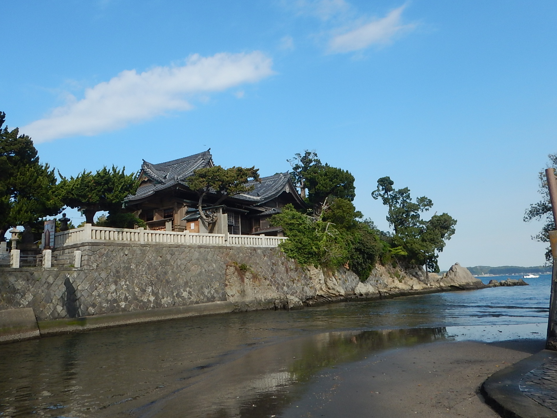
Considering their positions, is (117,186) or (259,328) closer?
(259,328)

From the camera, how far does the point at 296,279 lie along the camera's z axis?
1213 inches

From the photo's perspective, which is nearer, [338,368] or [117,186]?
[338,368]

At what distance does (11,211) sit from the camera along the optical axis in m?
19.6

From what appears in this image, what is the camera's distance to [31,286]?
17.5 metres

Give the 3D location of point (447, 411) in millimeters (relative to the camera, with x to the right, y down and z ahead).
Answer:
(2173, 2608, 5820)

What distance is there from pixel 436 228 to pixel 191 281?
33394 mm

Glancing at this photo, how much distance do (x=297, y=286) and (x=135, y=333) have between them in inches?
601

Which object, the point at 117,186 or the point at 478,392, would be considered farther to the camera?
the point at 117,186

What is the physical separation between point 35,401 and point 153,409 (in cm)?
247

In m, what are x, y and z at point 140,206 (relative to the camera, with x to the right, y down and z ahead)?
(-10.77, -0.16, 33.55)

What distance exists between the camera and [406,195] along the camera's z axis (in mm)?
50297

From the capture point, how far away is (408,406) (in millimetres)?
6134

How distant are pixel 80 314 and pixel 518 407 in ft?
59.0

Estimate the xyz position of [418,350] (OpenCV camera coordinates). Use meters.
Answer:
(3.31, 3.34, 10.57)

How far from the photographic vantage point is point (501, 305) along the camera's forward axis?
86.6 ft

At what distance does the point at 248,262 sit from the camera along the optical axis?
28098 millimetres

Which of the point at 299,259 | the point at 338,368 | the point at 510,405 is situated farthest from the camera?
the point at 299,259

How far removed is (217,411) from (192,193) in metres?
26.5

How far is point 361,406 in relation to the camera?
6.18 metres

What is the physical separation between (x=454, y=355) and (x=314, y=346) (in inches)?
148

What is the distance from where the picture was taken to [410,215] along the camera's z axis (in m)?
49.6

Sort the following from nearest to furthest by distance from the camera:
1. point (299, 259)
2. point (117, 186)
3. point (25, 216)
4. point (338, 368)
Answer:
point (338, 368) → point (25, 216) → point (117, 186) → point (299, 259)
